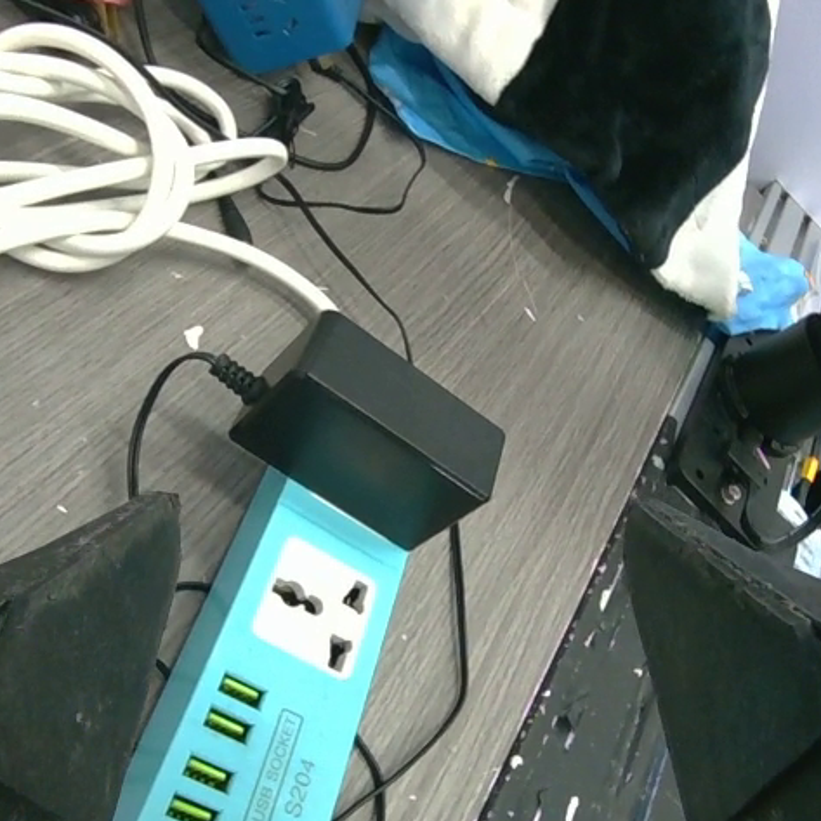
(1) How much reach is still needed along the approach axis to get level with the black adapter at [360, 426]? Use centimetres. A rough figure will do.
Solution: 5 centimeters
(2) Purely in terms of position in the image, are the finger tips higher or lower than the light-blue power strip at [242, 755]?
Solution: higher
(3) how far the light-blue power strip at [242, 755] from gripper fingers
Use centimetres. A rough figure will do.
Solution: 9 centimeters
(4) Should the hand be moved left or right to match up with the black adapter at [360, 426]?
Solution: left
